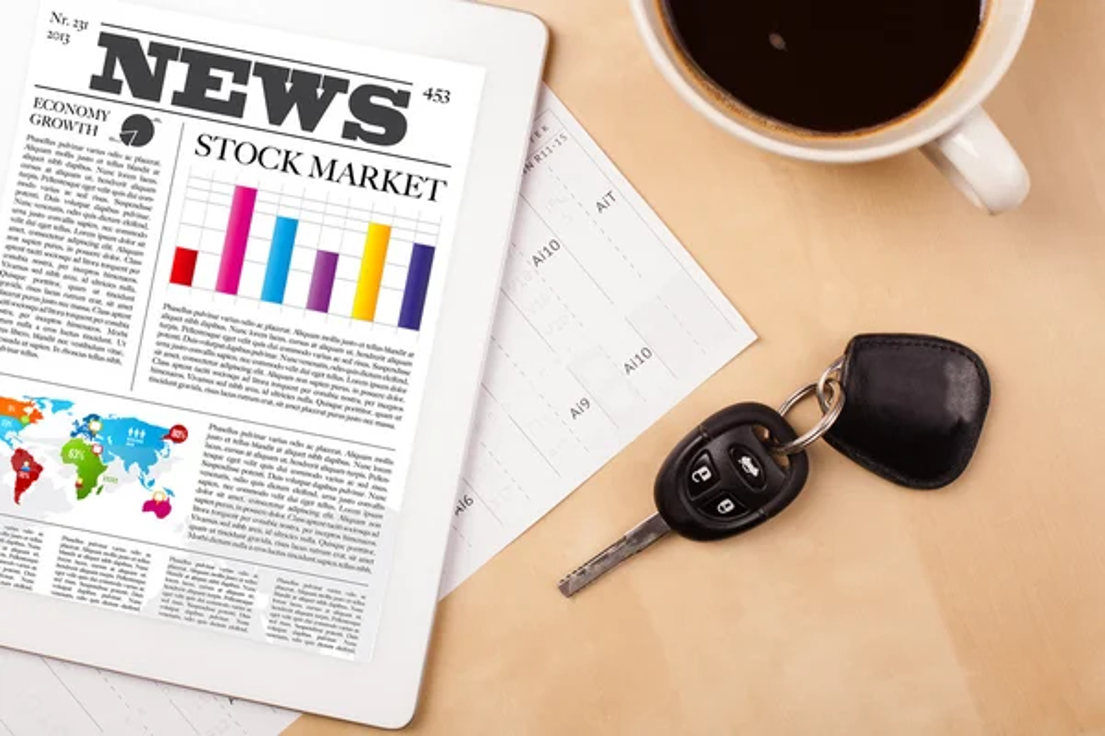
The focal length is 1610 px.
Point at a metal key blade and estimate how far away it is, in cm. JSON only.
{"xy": [614, 554], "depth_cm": 44.1}
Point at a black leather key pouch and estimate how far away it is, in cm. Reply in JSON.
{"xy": [910, 407], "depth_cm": 43.6}
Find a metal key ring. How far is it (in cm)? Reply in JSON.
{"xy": [825, 414], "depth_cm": 43.3}
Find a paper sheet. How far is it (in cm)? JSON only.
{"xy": [579, 339], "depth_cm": 44.0}
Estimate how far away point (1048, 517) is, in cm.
44.1
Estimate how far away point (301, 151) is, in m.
0.44
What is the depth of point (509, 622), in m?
0.45
